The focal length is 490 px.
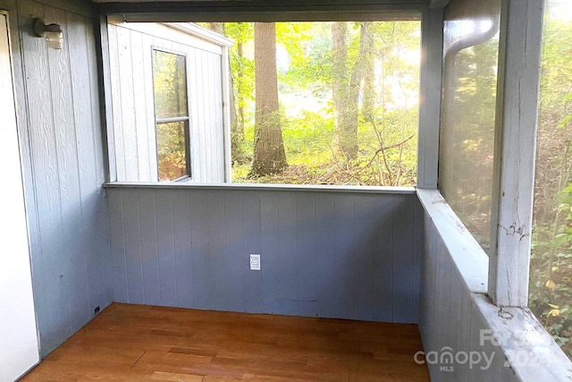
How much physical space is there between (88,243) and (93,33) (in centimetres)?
148

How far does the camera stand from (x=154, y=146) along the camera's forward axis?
4465 millimetres

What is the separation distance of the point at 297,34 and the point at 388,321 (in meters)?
5.37

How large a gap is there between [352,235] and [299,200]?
44 centimetres

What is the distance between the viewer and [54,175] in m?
3.05

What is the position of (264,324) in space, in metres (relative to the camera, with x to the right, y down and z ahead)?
(-0.15, 0.93, 3.42)

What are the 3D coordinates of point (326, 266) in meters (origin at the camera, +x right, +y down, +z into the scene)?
(0.29, 0.53, 3.47)

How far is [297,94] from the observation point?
7473 mm

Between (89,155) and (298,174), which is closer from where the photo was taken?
(89,155)

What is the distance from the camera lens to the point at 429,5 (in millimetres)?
3100

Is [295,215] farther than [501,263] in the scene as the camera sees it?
Yes

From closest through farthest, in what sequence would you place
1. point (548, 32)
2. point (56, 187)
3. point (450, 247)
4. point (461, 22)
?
point (548, 32), point (450, 247), point (461, 22), point (56, 187)

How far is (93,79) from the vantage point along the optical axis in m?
3.46

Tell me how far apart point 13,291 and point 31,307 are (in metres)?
0.19

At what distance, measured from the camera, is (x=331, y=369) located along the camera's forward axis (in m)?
2.82

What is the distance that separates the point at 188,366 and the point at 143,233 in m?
1.18

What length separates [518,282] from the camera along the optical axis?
1449 millimetres

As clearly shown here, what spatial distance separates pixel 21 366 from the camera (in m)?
2.75

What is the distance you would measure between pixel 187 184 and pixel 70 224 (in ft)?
2.72

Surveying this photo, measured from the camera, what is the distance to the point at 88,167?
11.3 feet

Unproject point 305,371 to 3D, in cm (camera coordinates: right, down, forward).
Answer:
(11, 103, 279)

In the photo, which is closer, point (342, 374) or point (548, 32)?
point (548, 32)

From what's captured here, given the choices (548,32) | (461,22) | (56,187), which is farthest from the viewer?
(56,187)
